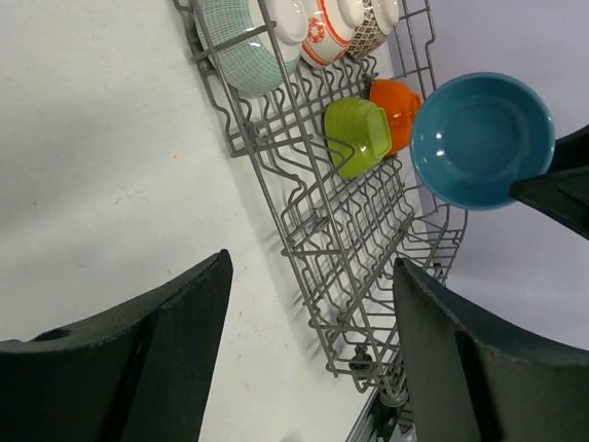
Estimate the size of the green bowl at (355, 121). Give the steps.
Real size ≈ 9.4 cm
Opposite edges: (349, 98), (367, 171)
Size in the image = √((367 - 349)² + (171 - 98)²) = 75 px
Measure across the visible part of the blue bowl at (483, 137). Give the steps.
Real size ≈ 11.2 cm
Opposite edges: (429, 187), (534, 92)
Size in the image = √((534 - 429)² + (187 - 92)²) = 142 px
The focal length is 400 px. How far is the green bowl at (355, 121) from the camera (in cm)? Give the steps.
Distance = focal length · real size / size in the image = 400 · 9.4 / 75 = 50.1 cm
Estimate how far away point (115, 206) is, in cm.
27.3
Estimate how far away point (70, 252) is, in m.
0.25
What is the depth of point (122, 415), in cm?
7.2
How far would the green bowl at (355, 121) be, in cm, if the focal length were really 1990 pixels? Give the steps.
Distance = focal length · real size / size in the image = 1990 · 9.4 / 75 = 249.4 cm
